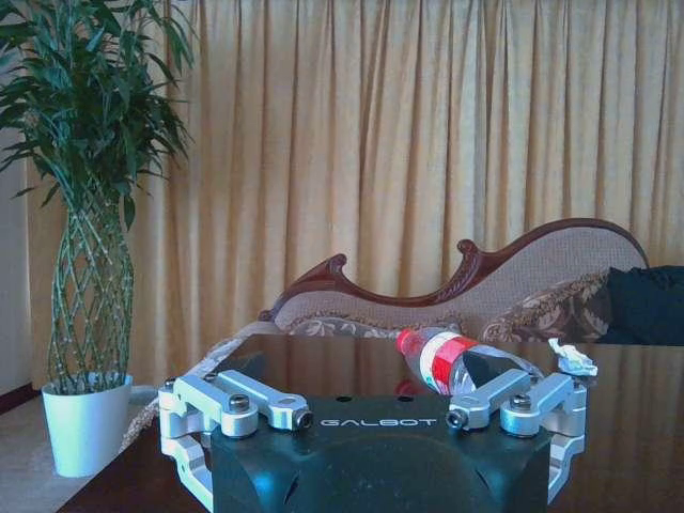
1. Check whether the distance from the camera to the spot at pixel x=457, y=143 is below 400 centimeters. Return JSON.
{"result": true}
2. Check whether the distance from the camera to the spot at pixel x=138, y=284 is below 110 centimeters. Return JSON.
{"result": false}
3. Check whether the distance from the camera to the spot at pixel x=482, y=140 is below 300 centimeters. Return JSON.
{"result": true}
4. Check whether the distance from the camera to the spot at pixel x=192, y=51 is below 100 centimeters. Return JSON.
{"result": false}
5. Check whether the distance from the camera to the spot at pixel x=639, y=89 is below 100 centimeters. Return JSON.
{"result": false}
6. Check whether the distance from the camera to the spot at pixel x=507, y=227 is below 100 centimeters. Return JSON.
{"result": false}
